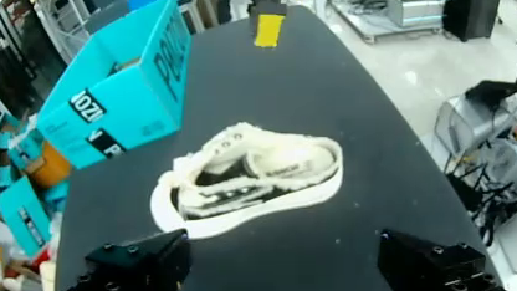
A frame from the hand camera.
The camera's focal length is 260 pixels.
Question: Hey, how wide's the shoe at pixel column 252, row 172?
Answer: 11.4 cm

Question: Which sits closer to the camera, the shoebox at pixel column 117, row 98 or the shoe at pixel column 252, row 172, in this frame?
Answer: the shoe

